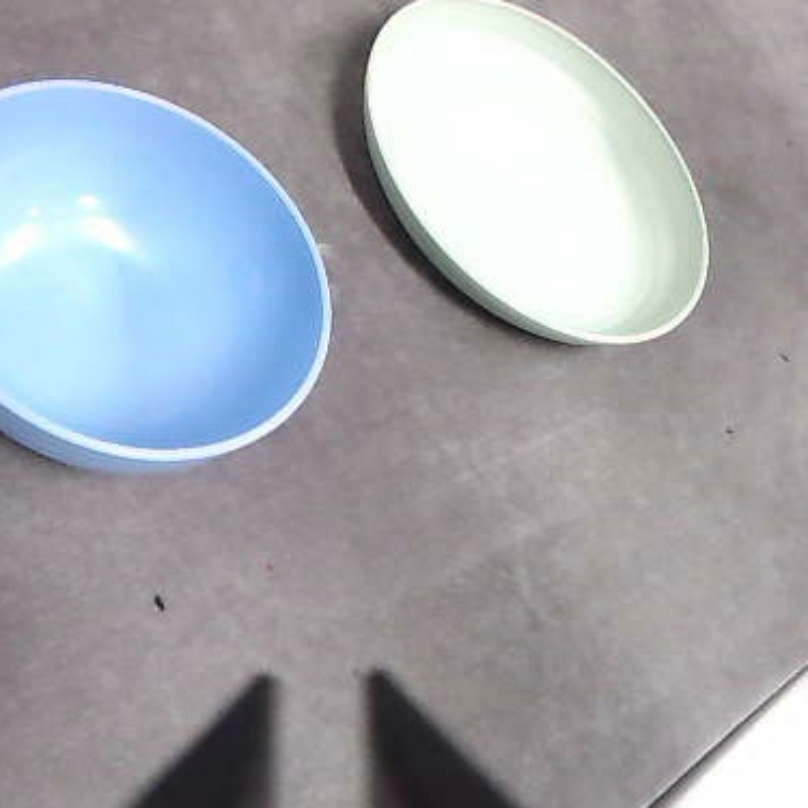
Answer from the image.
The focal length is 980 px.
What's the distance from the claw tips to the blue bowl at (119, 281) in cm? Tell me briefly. 26.4cm away.
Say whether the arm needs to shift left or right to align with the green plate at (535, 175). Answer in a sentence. I'm going with right.
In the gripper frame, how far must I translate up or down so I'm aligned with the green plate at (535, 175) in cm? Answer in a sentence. Offset is 3.5cm up.
